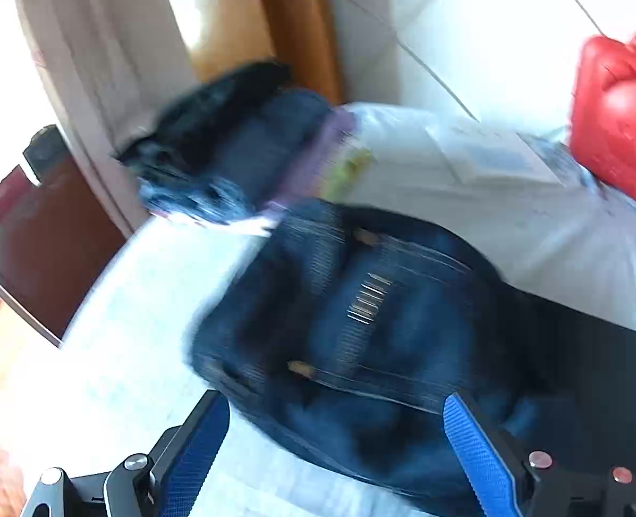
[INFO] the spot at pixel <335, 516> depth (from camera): 18.4 cm
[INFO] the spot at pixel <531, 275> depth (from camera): 29.3 cm
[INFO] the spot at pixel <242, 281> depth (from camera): 26.2 cm
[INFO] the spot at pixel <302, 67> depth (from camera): 75.6 cm
